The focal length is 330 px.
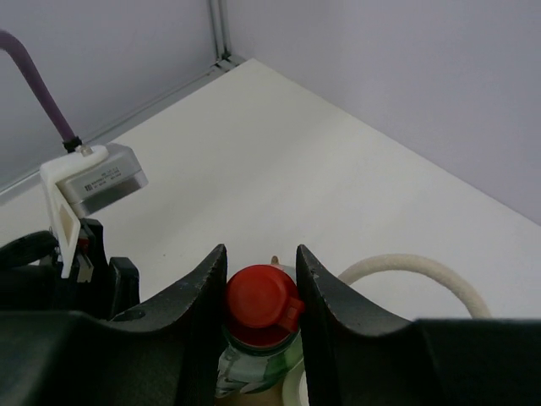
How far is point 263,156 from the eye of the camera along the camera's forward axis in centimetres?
56.1

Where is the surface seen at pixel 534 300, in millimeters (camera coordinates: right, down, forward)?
(342, 123, 424)

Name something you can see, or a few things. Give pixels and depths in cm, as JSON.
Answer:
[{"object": "cream loop handle", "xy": [414, 263], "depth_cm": 18.5}]

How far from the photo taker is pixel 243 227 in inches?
19.10

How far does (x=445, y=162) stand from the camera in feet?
1.752

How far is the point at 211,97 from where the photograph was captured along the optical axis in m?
0.649

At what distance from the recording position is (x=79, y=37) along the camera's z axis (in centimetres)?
54.5

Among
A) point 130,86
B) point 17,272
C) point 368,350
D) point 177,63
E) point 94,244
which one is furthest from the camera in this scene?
point 177,63

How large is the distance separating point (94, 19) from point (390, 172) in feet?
1.813

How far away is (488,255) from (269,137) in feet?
1.257

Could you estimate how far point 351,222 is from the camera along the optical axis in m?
0.489

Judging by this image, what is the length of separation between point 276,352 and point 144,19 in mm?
669

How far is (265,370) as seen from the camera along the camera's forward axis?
0.457 feet

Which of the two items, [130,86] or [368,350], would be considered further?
[130,86]

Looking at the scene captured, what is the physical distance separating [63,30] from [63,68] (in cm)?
6.2

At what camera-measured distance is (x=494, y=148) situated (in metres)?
0.460

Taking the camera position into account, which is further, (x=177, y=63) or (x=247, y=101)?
(x=177, y=63)

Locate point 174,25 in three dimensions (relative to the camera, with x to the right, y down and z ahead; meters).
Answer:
(-0.192, -0.360, 0.656)
